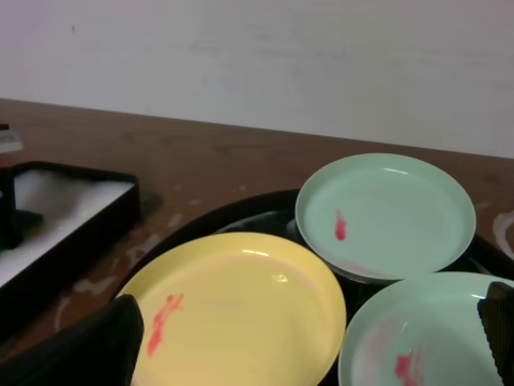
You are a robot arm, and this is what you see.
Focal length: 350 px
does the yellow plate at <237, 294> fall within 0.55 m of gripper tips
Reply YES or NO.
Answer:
YES.
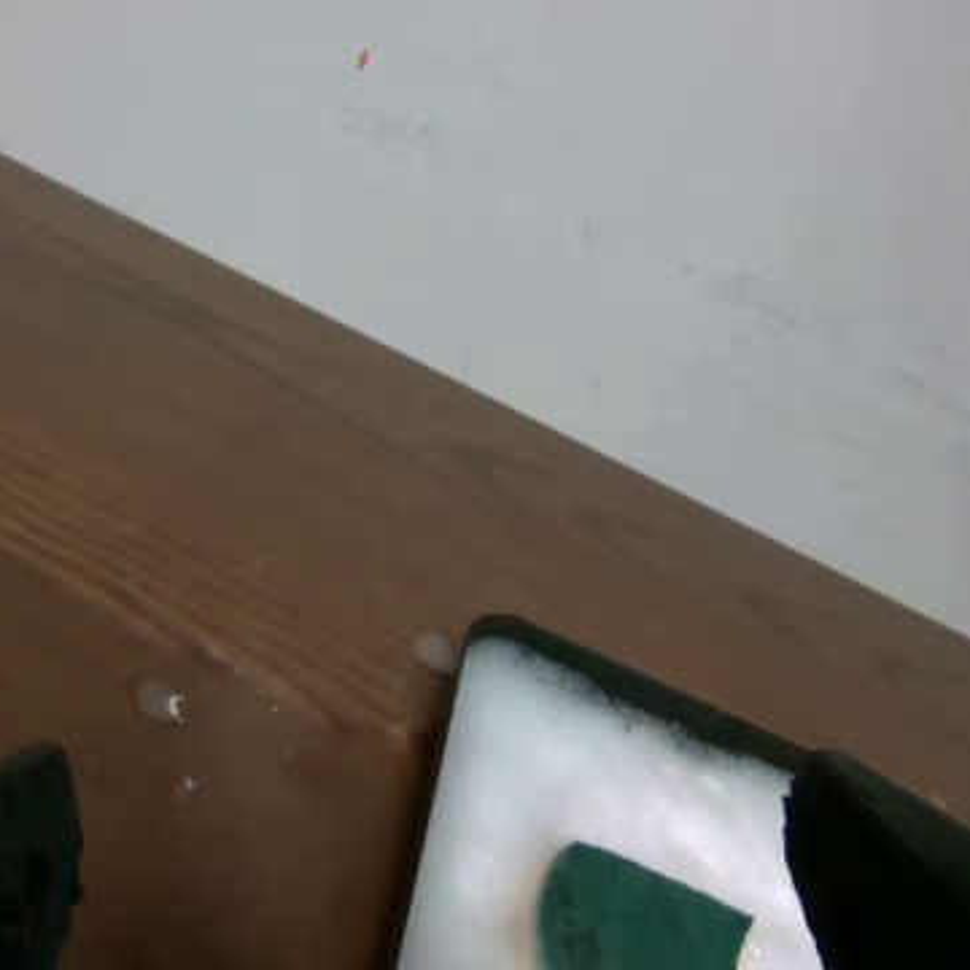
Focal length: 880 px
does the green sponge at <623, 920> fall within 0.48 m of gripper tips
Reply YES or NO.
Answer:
YES.
